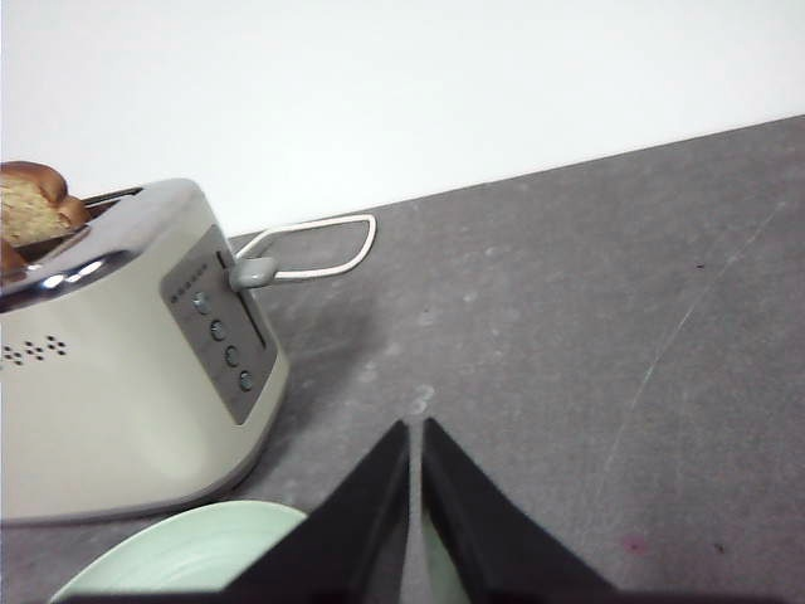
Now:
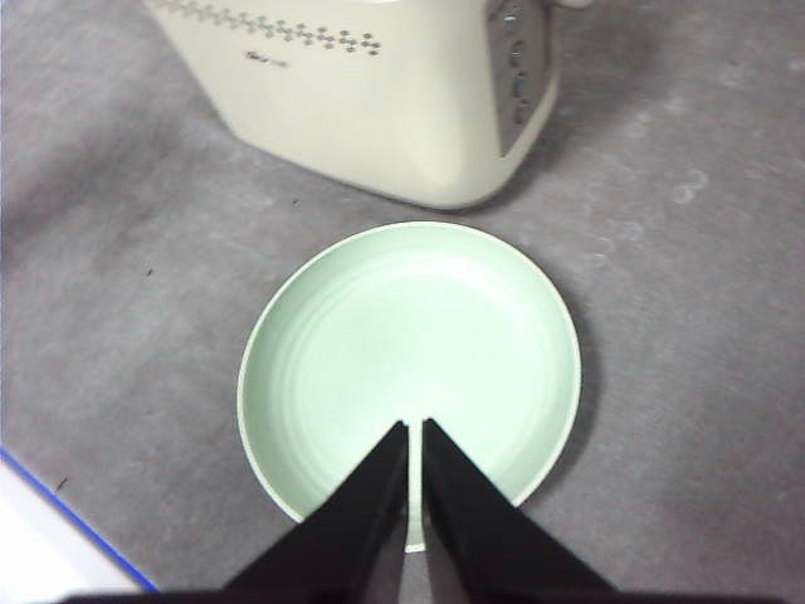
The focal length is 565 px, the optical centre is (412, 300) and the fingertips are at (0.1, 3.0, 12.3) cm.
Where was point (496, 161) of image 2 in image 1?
[234, 431]
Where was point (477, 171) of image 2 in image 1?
[217, 446]
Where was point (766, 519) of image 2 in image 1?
out of view
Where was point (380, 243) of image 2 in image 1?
[126, 561]
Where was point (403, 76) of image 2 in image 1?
[101, 371]
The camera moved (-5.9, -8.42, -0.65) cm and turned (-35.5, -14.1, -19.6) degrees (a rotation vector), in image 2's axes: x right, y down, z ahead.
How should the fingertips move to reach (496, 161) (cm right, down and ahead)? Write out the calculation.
Match in image 1: (234, 431)
Lens distortion: small
Without the rotation = (234, 431) rotated by (35.5, 14.1, 19.6) degrees = (401, 27)
Shift in y = 27 - 161 = -134 px
Pixels from centre = 27 - 300 = -273 px
Depth = (focal length × move down - pixels from centre × move ahead) / shift = (565 × (-8.42) - (-273) × (-0.65)) / (-134) = (-4757.3 - 177.45) / (-134) = -4934.75 / (-134) = 36.8 cm
Right of the camera = (x - centre x) × depth / focal length = (496 - 412) × 36.8 / 565 = 5.5 cm
Down from the camera = (y - centre y) × depth / focal length = (161 - 300) × 36.8 / 565 = -9.1 cm
Offset = (right, down, depth) - fingertips = (5.5, -9.1, 36.8) - (0.1, 3.0, 12.3) = (5.4, -12.1, 24.5) cm
Between the fingers? no
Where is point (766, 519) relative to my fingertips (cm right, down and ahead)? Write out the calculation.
Match in image 1: out of view, so can't triangulate
Estimated depth ≈ 27.7 cm
Right of the camera = (x - centre x) × depth / focal length = (766 - 412) × 27.7 / 565 = 17.4 cm
Down from the camera = (y - centre y) × depth / focal length = (519 - 300) × 27.7 / 565 = 10.7 cm
Offset = (right, down, depth) - fingertips = (17.4, 10.7, 27.7) - (0.1, 3.0, 12.3) = (17.3, 7.7, 15.4) cm
Between the fingers? no
